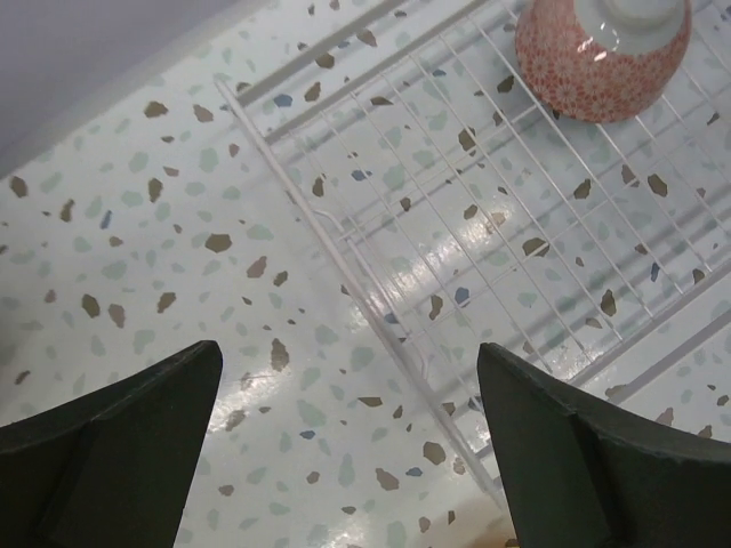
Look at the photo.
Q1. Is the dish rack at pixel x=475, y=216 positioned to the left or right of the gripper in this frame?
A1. right

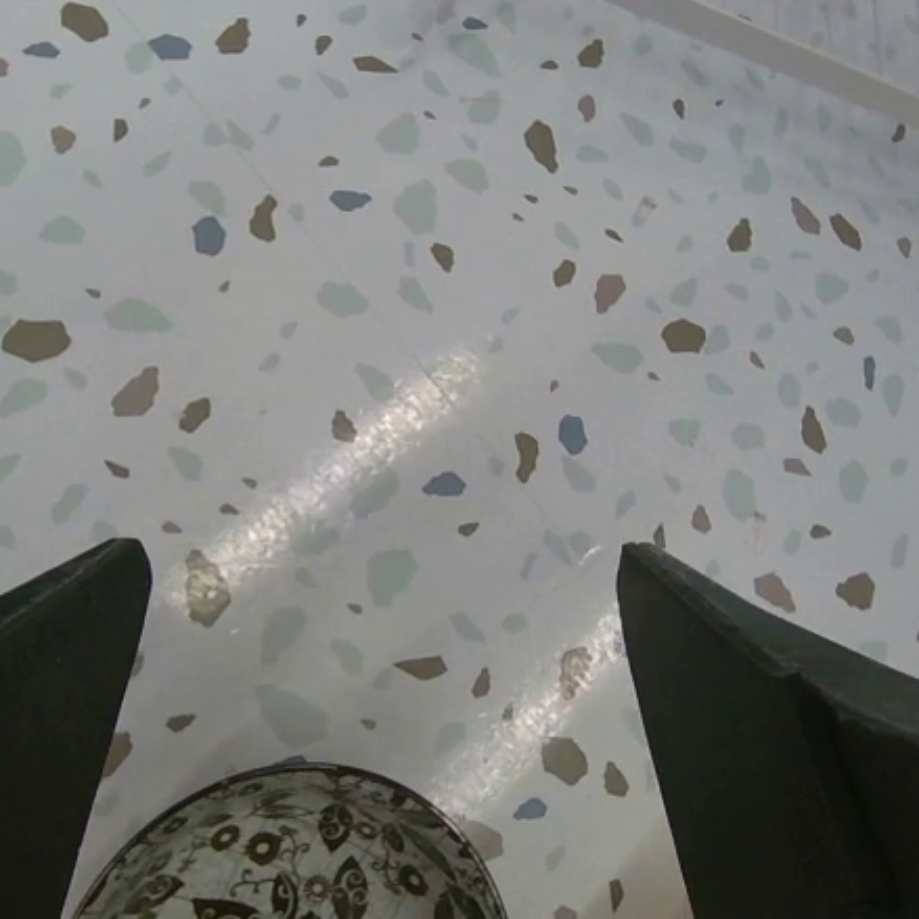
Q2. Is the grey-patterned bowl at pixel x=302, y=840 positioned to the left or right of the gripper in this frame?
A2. left

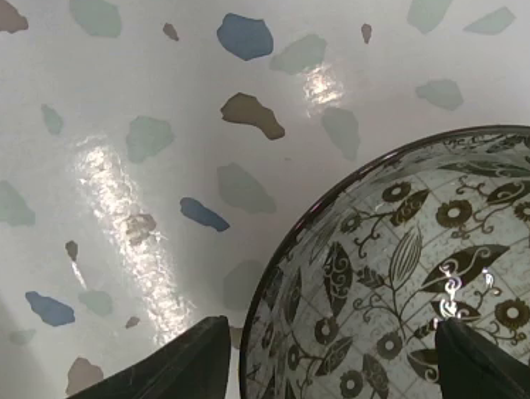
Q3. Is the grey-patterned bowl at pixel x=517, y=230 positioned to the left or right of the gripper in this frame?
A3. right

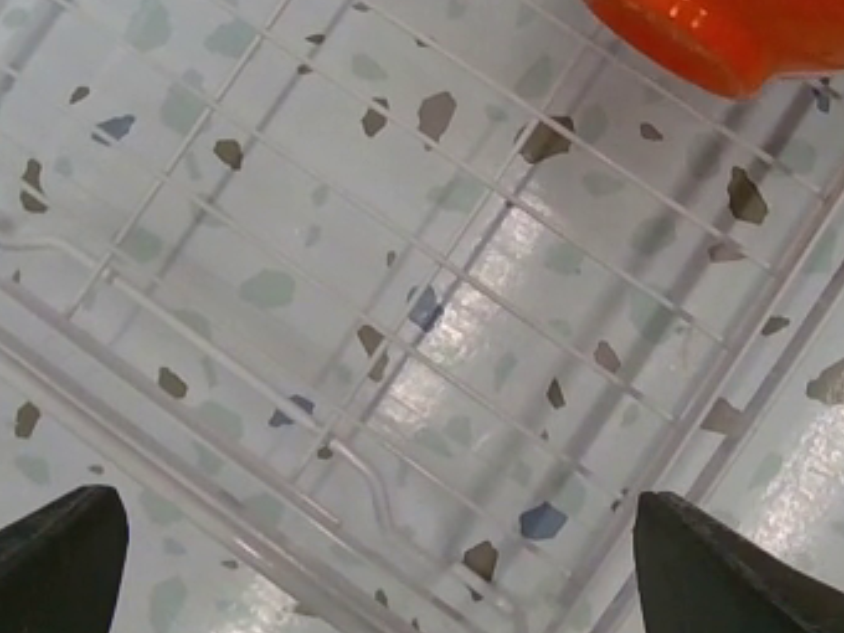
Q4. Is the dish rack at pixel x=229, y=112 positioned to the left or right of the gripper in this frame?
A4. left

